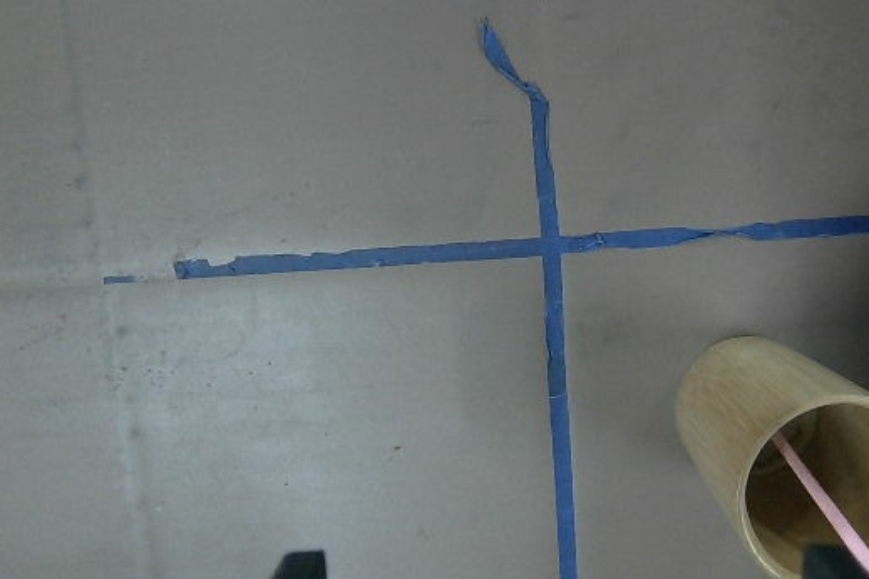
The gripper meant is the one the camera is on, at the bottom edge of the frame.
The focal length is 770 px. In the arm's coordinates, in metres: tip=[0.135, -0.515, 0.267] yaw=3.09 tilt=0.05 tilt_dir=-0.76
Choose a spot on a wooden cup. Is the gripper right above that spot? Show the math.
Wooden cup: at (750, 389)
Spot straight below the gripper: (544, 359)
Offset right in the picture ≈ 0.090 m
Offset up in the picture ≈ 0.000 m
Picture right, in the arm's axes = (cos(yaw), sin(yaw)) = (cos(3.09), sin(3.09)) = (-0.999, 0.052)
Picture up, in the arm's axes = (-sin(yaw), cos(yaw)) = (-0.052, -0.999)
Move = offset right × picture right + offset up × picture up = 0.090 × (-0.999, 0.052) + 0.000 × (-0.052, -0.999) = (-0.090, 0.005) m
New position = tip + move = (0.135, -0.515) + (-0.090, 0.005) = (0.045, -0.510) m
Length of the move = √((-0.090)² + 0.005²) = 0.090 m
Lined up (within 0.02 m)? 0.090 ≥ 0.02, so no
